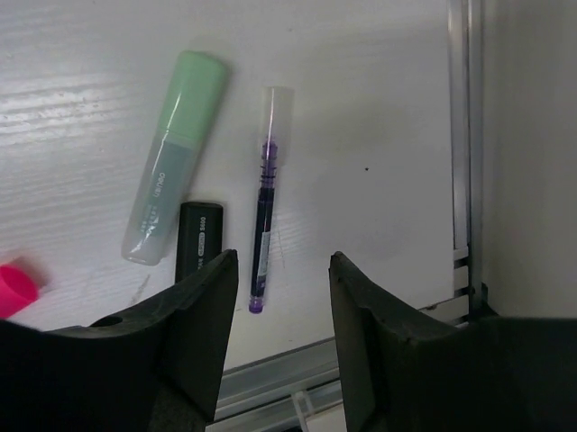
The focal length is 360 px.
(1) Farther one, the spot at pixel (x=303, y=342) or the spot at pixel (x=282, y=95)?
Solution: The spot at pixel (x=303, y=342).
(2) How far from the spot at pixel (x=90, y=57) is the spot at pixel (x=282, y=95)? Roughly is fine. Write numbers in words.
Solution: Ten centimetres.
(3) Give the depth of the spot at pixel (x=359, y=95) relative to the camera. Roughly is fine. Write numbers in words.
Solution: Twenty-one centimetres.
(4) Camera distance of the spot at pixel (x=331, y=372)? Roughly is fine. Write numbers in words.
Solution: Twenty-eight centimetres.
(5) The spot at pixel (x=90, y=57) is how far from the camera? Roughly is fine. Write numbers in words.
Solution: Seventeen centimetres.
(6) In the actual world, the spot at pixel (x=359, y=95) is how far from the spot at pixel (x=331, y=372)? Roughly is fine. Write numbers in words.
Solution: Twenty-one centimetres.
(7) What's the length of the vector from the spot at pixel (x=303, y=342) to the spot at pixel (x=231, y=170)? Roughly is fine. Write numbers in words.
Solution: Fourteen centimetres.
